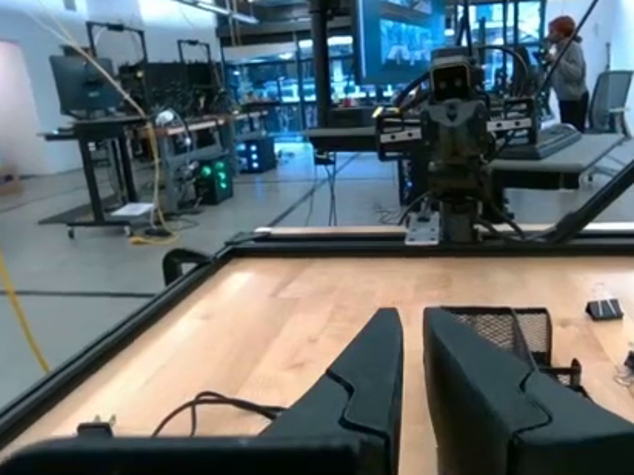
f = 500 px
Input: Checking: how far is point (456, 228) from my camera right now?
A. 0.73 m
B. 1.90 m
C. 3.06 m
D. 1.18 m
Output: A
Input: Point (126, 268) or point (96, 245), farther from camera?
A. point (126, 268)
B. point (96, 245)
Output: B
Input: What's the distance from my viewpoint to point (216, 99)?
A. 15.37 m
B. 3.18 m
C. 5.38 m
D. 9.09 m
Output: C
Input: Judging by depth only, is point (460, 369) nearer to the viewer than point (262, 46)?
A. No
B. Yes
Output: B
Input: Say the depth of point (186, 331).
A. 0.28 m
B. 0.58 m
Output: B
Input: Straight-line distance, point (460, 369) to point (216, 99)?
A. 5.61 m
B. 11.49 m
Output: A
